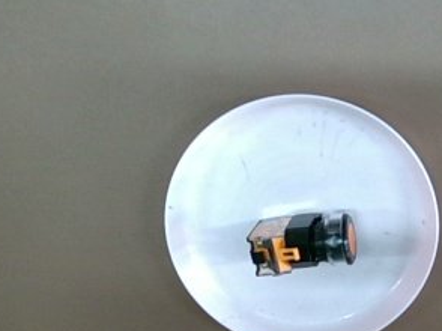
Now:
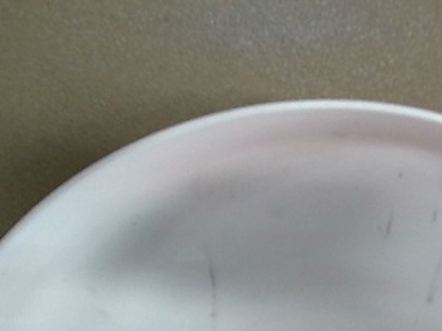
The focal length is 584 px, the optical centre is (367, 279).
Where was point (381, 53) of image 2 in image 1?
[281, 72]
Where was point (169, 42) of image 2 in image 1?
[210, 86]
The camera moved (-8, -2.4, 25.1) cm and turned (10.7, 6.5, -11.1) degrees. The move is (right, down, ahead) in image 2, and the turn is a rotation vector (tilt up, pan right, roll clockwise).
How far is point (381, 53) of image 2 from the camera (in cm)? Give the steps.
In image 1: (281, 72)
Lens distortion: small
Without the rotation = (281, 72) rotated by (-10.7, -6.5, 11.1) degrees = (248, 167)
Parallax in x = 248 - 381 = -133 px
Pixels from centre = 248 - 367 = -119 px
Depth = (focal length * move right - pixels from centre * move ahead) / parallax = (584 * (-8) - (-119) * 25.1) / (-133) = (-4672 - (-2986.9)) / (-133) = -1685.1 / (-133) = 12.7 cm
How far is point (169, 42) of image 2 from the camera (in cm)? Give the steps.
In image 1: (210, 86)
Lens distortion: small
Without the rotation = (210, 86) rotated by (-10.7, -6.5, 11.1) degrees = (176, 164)
Parallax in y = 164 - 42 = 122 px
Pixels from centre = 164 - 279 = -115 px
Depth = (focal length * move down - pixels from centre * move ahead) / parallax = (584 * (-2.4) - (-115) * 25.1) / 122 = (-1401.6 - (-2886.5)) / 122 = 1484.9 / 122 = 12.2 cm
